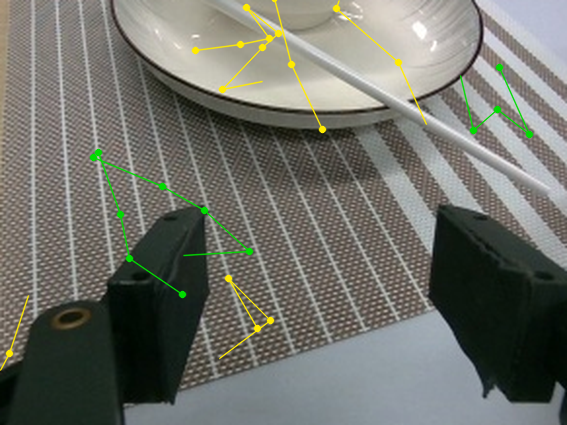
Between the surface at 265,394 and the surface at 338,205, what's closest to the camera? surface at 265,394
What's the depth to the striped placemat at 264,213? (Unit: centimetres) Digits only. 16.9
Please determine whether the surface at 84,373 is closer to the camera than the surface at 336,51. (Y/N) Y.
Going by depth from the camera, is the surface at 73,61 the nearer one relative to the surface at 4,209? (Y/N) N.
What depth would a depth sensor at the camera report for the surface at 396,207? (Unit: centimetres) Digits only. 17.6
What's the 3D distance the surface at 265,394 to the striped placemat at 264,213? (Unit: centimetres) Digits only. 6.8
